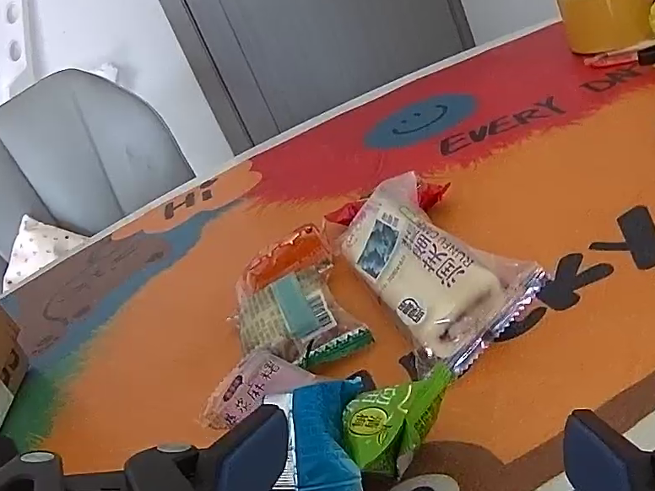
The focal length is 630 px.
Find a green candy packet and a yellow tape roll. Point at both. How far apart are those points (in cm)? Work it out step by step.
Green candy packet: pixel (386, 423), depth ~ 19.9 cm
Yellow tape roll: pixel (606, 16), depth ~ 47.0 cm
Gap in the image plane ~ 30.1 cm
Depth gap = 47.0 - 19.9 = 27.1 cm
Distance = sqrt(gap in the image plane**2 + depth gap**2) = sqrt(30.1**2 + 27.1**2) = 40.5 cm
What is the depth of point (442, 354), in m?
0.248
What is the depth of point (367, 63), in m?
1.972
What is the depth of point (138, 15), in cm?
166.5
